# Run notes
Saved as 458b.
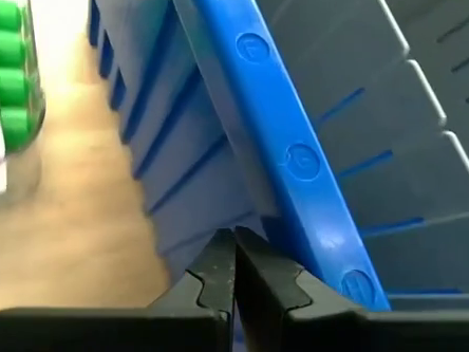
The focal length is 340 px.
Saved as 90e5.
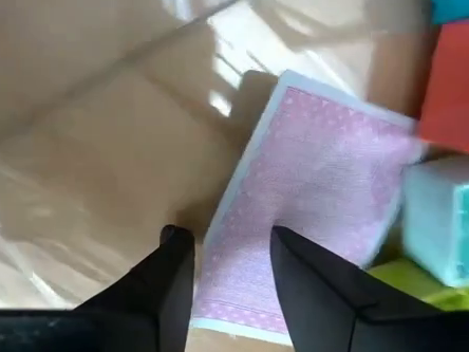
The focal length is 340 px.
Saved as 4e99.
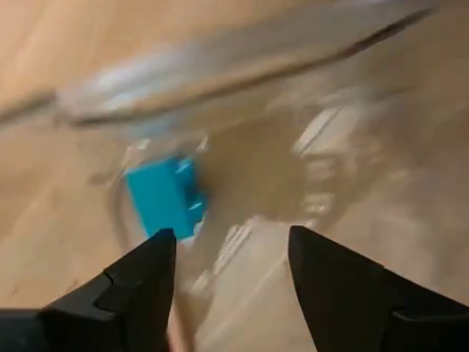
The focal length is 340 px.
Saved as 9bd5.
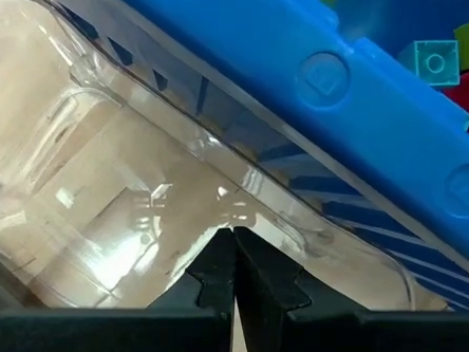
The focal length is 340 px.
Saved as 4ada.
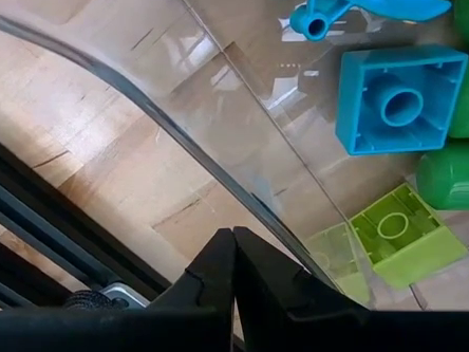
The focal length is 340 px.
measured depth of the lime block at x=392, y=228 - 163 millimeters.
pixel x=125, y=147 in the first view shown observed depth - 284 millimeters.
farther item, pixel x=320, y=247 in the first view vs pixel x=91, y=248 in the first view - Pixel x=91, y=248 in the first view.
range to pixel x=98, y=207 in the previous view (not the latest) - 250 millimeters.
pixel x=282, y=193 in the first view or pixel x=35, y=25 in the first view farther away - Pixel x=35, y=25 in the first view.
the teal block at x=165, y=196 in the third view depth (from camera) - 144 millimeters.
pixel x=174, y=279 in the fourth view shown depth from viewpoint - 258 millimeters.
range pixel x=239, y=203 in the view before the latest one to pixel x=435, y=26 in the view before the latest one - 200 millimeters.
